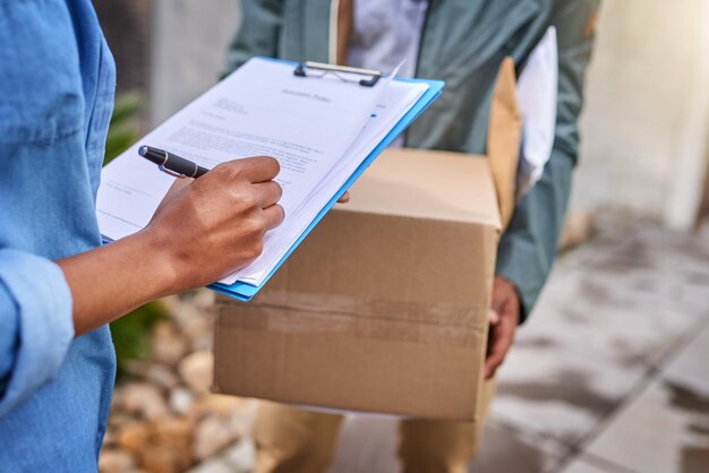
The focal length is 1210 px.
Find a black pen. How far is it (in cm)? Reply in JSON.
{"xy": [172, 163], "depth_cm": 98.3}
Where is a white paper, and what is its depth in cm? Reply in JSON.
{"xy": [261, 127], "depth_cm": 109.3}
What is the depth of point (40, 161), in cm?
86.3
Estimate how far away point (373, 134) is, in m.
1.056
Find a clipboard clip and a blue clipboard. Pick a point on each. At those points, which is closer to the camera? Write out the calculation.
Clipboard clip: pixel (338, 72), depth ≈ 117.5 cm
Blue clipboard: pixel (398, 128), depth ≈ 106.6 cm
Comparison: 106.6 < 117.5
Answer: blue clipboard
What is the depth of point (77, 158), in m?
0.879
